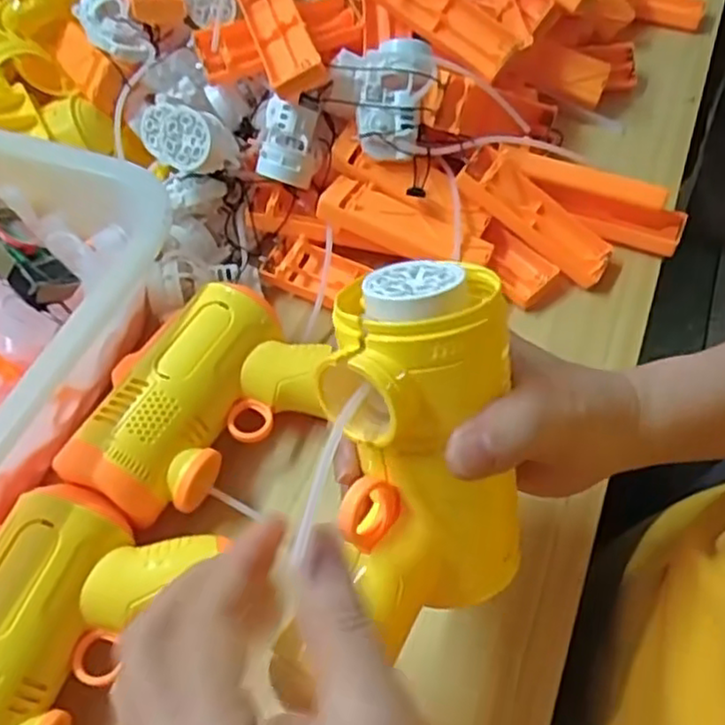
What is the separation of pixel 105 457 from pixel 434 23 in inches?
13.01

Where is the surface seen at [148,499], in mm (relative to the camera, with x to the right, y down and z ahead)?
(-104, 67, 344)

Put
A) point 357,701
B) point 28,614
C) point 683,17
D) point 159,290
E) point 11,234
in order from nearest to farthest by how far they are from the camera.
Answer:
point 357,701 < point 28,614 < point 11,234 < point 159,290 < point 683,17

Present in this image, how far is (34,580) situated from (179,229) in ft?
0.754

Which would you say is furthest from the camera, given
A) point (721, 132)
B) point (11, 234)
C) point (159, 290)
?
point (721, 132)

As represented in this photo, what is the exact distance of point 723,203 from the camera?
1.266 metres

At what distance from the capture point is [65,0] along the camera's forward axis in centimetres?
57.4

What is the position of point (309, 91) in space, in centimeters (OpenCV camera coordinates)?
(-3.2, -16.3, 42.6)

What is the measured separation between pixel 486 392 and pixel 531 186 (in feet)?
0.838

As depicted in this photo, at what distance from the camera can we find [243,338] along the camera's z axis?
1.261ft

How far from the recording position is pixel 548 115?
484 mm

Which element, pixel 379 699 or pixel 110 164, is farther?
pixel 110 164

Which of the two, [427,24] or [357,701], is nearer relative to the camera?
[357,701]

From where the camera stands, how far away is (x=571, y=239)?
1.460 feet

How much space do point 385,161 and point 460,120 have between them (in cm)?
5.2

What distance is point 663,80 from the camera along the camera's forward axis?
0.557 metres

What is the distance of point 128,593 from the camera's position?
0.318 m

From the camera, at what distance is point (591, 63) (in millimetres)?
517

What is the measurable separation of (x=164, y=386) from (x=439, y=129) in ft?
0.747

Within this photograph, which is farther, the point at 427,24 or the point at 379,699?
the point at 427,24

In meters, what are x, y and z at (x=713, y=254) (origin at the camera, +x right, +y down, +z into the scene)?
(0.680, -0.210, 1.330)

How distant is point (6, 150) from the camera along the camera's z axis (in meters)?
0.421

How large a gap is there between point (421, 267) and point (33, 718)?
24.5 cm
